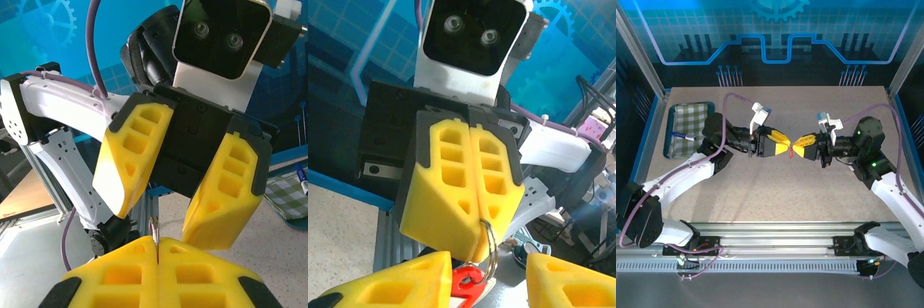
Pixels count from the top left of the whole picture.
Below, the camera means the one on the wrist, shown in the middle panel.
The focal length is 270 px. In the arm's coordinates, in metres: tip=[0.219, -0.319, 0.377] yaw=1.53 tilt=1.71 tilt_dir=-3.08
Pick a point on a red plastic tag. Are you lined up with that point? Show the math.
Red plastic tag: pixel (465, 288)
Spot straight below the gripper: (469, 290)
Error right in the picture ≈ 0.000 m
Error up in the picture ≈ 0.004 m
Picture right, in the arm's axes = (cos(yaw), sin(yaw)) = (cos(1.53), sin(1.53)) = (0.041, 0.999)
Picture up, in the arm's axes = (-sin(yaw), cos(yaw)) = (-0.999, 0.041)
Move = error right * picture right + error up * picture up = 0.000 * (0.041, 0.999) + 0.004 * (-0.999, 0.041) = (-0.004, 0.000) m
Target = tip + move = (0.219, -0.319) + (-0.004, 0.000) = (0.215, -0.319) m
Distance to move = sqrt((-0.004)^2 + 0.000^2) = 0.004 m
Lined up (within 0.02 m)? 0.004 < 0.02, so yes
